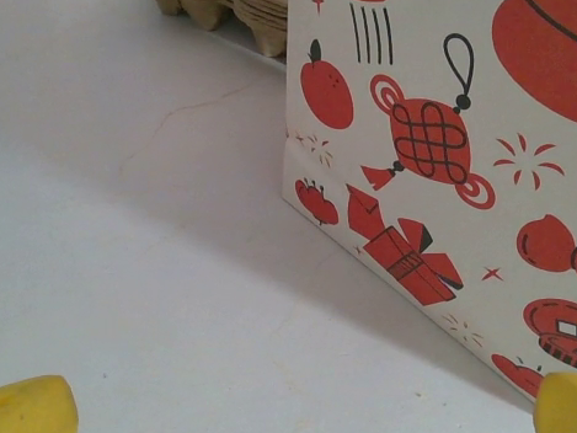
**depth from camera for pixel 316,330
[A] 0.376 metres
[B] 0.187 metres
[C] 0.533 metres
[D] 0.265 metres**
[D]

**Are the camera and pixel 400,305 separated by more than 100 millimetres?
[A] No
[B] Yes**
[B]

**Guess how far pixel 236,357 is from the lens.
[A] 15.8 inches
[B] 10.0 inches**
[B]

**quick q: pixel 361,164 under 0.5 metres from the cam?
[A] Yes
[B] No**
[A]

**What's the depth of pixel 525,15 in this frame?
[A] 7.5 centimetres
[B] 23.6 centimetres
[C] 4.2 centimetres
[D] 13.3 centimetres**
[D]

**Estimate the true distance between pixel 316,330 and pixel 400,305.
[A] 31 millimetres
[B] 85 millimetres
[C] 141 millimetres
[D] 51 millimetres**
[D]

